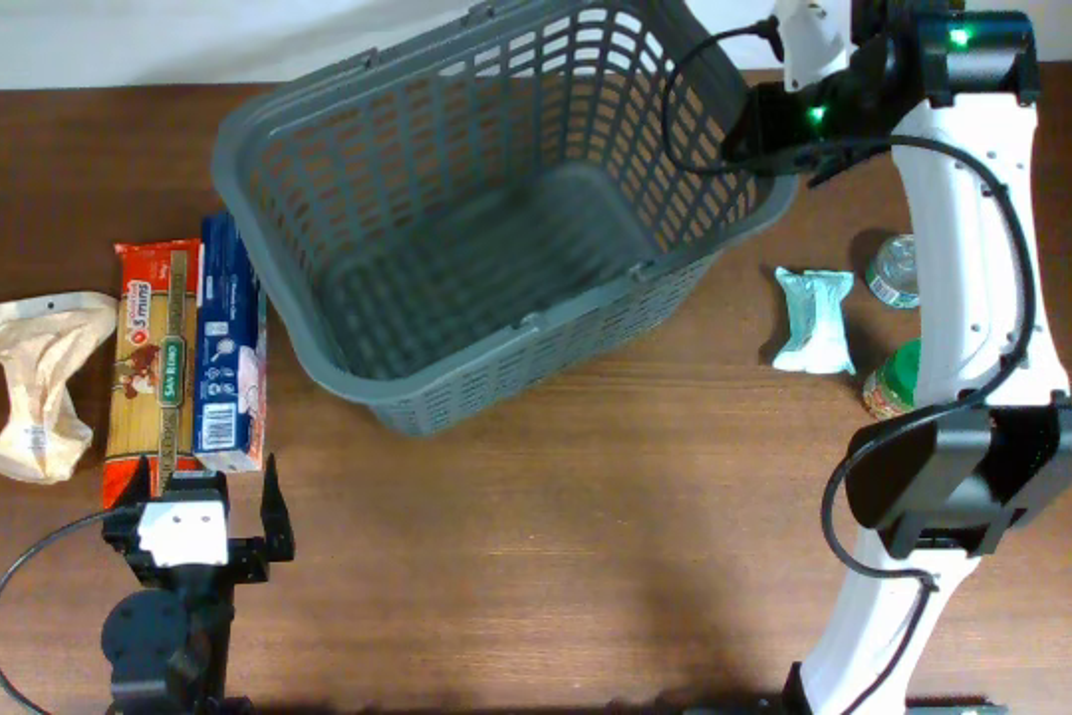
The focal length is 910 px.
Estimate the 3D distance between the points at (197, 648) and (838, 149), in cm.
57.1
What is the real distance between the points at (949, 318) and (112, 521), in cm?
59.9
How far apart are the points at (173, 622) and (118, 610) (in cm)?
4.0
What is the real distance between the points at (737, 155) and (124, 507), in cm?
58.2
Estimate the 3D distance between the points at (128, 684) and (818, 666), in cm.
48.6
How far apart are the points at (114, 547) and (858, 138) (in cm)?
63.7
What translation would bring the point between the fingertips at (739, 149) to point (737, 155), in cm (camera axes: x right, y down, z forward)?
-0.9, 1.1, -2.4
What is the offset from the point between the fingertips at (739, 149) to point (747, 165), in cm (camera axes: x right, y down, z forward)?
-0.7, 2.4, -4.6
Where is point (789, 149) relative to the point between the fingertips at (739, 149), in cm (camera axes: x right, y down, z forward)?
0.9, 2.3, -10.0
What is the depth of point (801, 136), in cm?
67.7
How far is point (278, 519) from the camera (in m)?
0.72
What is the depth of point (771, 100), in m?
0.69
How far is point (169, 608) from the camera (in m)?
0.60
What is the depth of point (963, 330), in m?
0.49
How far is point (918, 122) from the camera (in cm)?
52.6
